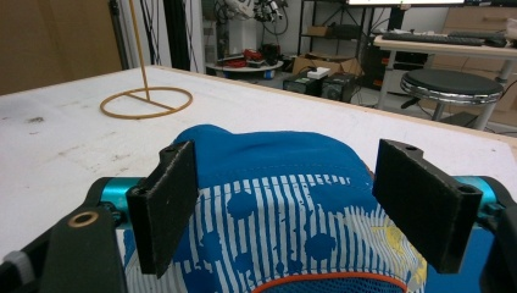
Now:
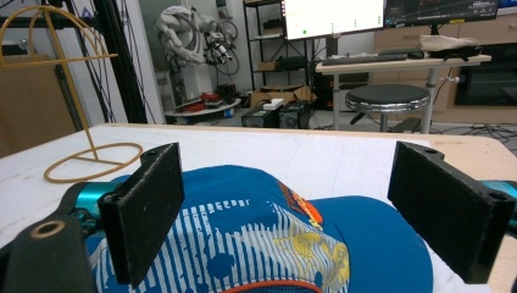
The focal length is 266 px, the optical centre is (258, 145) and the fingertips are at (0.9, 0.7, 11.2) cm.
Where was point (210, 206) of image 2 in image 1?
[310, 178]
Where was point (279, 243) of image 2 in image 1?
[376, 232]
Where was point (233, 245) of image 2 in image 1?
[335, 227]
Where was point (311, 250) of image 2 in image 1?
[401, 245]
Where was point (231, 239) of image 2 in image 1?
[333, 220]
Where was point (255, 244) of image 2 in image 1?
[357, 230]
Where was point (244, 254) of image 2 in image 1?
[346, 239]
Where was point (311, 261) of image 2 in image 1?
[403, 258]
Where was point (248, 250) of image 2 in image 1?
[350, 236]
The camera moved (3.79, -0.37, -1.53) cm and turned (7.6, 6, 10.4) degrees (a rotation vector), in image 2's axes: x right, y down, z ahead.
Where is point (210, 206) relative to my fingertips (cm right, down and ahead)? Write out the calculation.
In image 1: (310, 178)
Lens distortion: small
Without the rotation = (310, 178) rotated by (-7.6, -6, -10.4) degrees = (291, 206)
Shift in x = 291 − 210 = 81 px
Pixels from centre = 291 − 258 = 33 px
Depth = (focal length × move right − pixels from centre × move ahead) ÷ shift = (266 × 3.79 − 33 × (-1.53)) ÷ 81 = (1008.14 − (-50.49)) ÷ 81 = 1058.63 ÷ 81 = 13.1 cm
Right of the camera = (x − centre x) × depth ÷ focal length = (210 − 258) × 13.1 ÷ 266 = -2.4 cm
Down from the camera = (y − centre y) × depth ÷ focal length = (206 − 145) × 13.1 ÷ 266 = 3.0 cm
Offset = (right, down, depth) − fingertips = (-2.4, 3.0, 13.1) − (0.9, 0.7, 11.2) = (-3.3, 2.3, 1.9) cm
Between the fingers? no
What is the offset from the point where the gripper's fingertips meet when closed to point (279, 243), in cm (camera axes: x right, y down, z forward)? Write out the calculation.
In image 1: (376, 232)
Lens distortion: small
Without the rotation = (376, 232) rotated by (-7.6, -6, -10.4) degrees = (366, 247)
Shift in x = 366 − 279 = 87 px
Pixels from centre = 366 − 258 = 108 px
Depth = (focal length × move right − pixels from centre × move ahead) ÷ shift = (266 × 3.79 − 108 × (-1.53)) ÷ 87 = (1008.14 − (-165.24)) ÷ 87 = 1173.38 ÷ 87 = 13.5 cm
Right of the camera = (x − centre x) × depth ÷ focal length = (279 − 258) × 13.5 ÷ 266 = 1.1 cm
Down from the camera = (y − centre y) × depth ÷ focal length = (243 − 145) × 13.5 ÷ 266 = 5.0 cm
Offset = (right, down, depth) − fingertips = (1.1, 5.0, 13.5) − (0.9, 0.7, 11.2) = (0.2, 4.3, 2.3) cm
Between the fingers? no
